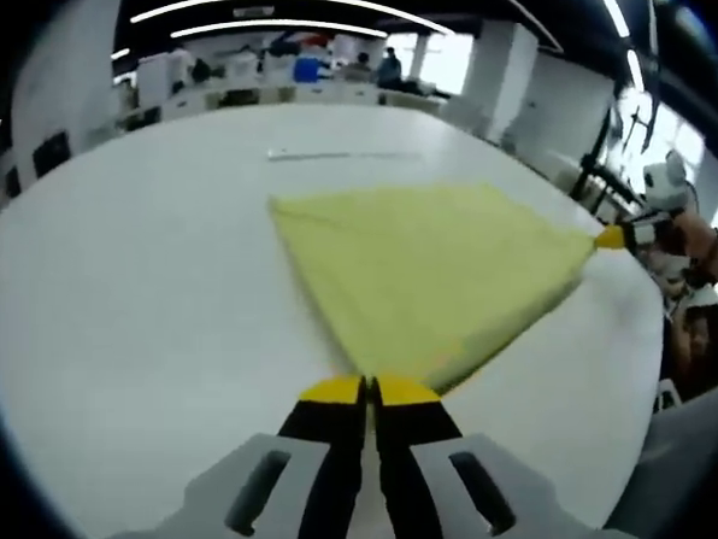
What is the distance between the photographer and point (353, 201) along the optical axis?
274mm

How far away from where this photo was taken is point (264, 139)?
42.7 centimetres

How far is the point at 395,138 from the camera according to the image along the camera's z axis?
52.8 cm

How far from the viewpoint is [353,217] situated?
0.817 ft

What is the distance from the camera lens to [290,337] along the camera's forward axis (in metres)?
0.152

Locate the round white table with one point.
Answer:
(140, 310)

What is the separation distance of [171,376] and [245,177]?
26.3 cm

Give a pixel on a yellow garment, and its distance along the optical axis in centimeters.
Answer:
(435, 268), 20.4 centimeters

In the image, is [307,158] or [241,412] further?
[307,158]

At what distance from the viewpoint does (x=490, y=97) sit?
10.174 feet

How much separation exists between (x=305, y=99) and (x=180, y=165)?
77.41 inches

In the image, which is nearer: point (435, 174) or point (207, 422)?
point (207, 422)

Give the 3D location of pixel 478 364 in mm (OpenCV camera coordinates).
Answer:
(78, 63, 147)

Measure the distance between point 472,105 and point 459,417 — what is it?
9.254 feet

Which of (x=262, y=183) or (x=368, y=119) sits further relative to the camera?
(x=368, y=119)

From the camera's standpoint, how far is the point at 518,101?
300.8 centimetres

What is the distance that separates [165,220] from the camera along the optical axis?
21.8cm

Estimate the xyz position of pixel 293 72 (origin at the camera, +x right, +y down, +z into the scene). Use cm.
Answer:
(-60.2, -174.7, 173.8)

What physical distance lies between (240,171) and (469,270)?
1.026 feet
